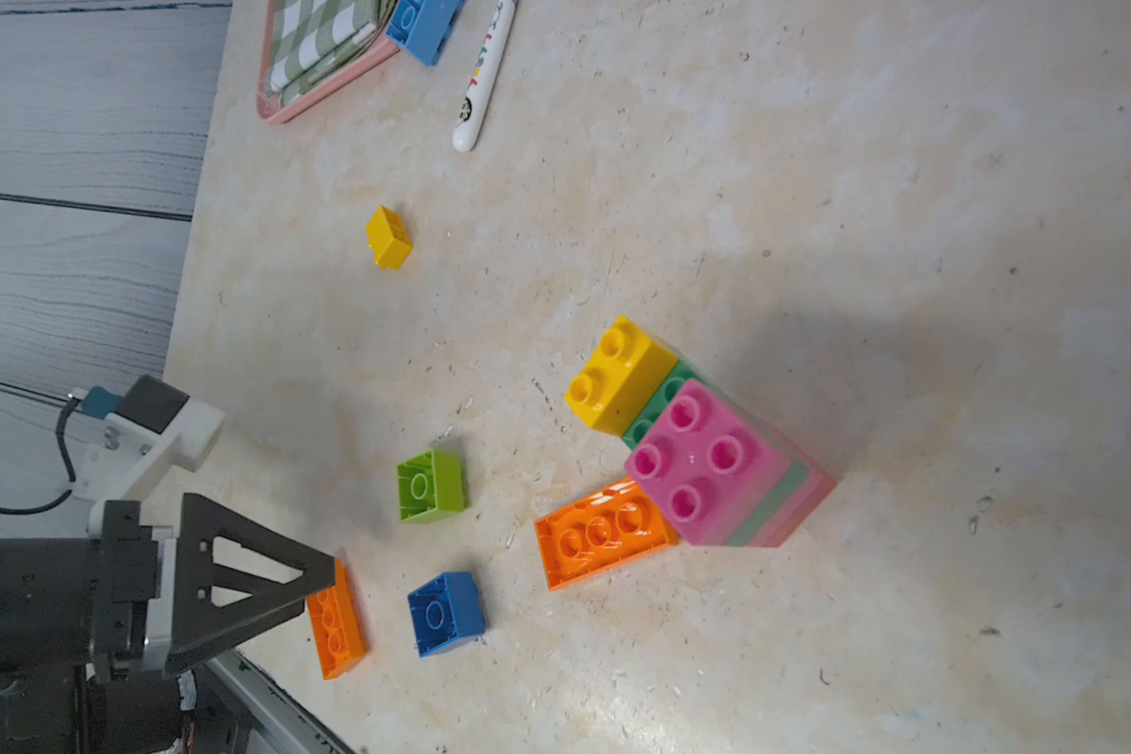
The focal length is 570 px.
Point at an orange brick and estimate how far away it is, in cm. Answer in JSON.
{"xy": [611, 527], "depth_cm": 24.2}
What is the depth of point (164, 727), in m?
0.43
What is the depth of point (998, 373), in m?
0.18
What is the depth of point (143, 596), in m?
0.26
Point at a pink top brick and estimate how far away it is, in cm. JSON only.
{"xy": [708, 467], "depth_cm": 15.2}
